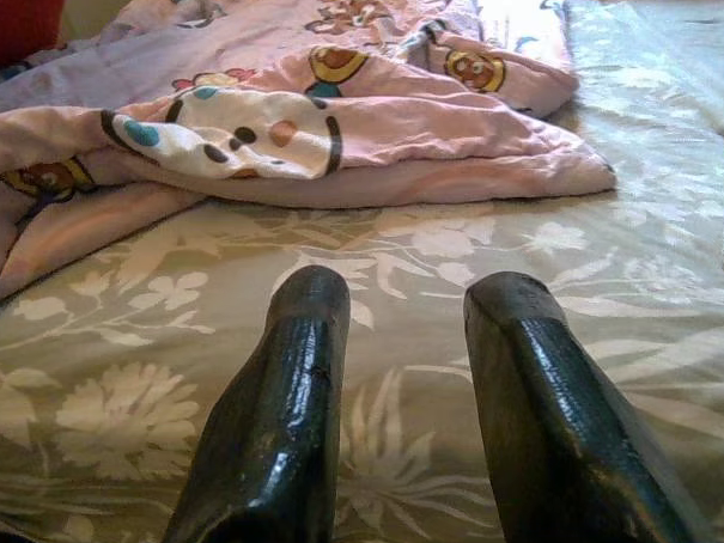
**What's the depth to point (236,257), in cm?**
42.4 centimetres

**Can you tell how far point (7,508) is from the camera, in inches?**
16.6 inches

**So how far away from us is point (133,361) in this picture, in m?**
0.362 metres

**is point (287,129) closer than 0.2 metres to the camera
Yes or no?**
no

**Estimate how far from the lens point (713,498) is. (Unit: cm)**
30.9 centimetres

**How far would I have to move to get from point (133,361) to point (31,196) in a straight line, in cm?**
20.1 centimetres

